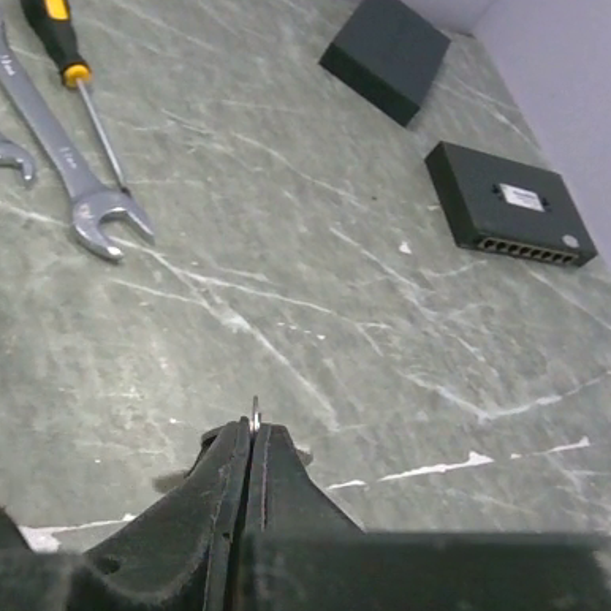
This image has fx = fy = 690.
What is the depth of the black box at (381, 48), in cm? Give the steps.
True size ≈ 9.7 cm
Endpoints: (347, 23), (431, 85)
Size in the image = √((431 − 347)² + (85 − 23)²) = 104 px
Distance from the camera = focal length × true size / size in the image = 690 × 9.7 / 104 = 64.4 cm
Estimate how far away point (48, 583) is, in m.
0.03
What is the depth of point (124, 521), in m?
0.34
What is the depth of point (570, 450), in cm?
52.0
